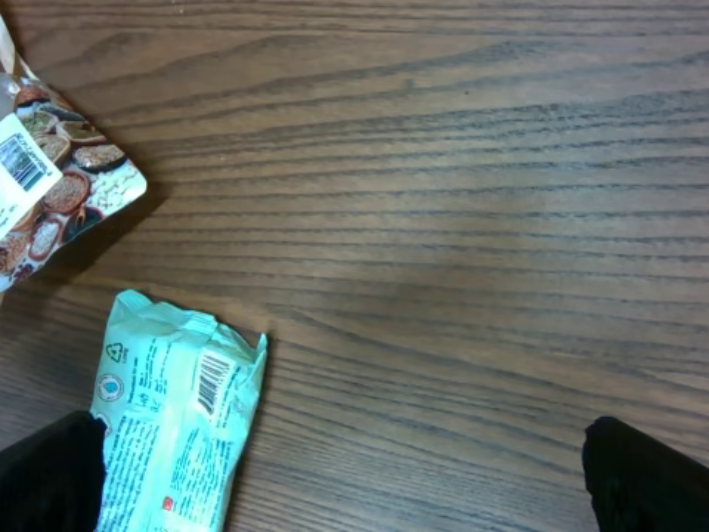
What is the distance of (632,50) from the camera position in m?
0.172

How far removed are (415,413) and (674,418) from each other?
0.318 feet

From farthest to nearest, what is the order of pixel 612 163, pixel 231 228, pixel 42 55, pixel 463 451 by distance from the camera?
pixel 42 55
pixel 231 228
pixel 463 451
pixel 612 163

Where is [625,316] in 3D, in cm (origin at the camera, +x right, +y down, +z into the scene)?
(10.2, 1.9, 17.9)

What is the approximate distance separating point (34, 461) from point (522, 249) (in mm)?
166

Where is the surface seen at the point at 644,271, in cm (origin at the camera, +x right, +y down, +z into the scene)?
(10.8, 0.2, 17.6)

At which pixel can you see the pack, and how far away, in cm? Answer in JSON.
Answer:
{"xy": [176, 432], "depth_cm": 21.1}

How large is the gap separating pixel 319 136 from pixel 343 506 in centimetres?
16.3

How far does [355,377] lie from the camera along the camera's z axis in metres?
0.209

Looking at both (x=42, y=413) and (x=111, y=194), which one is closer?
(x=111, y=194)

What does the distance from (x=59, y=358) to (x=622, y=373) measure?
0.872 ft

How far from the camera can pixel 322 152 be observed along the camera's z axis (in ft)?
0.675

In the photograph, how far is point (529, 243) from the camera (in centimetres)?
18.6

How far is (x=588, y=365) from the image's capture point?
18.4cm

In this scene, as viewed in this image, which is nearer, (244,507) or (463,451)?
(463,451)

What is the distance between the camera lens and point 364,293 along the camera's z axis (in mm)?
205

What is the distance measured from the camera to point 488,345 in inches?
7.60

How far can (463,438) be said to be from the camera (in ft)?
0.650
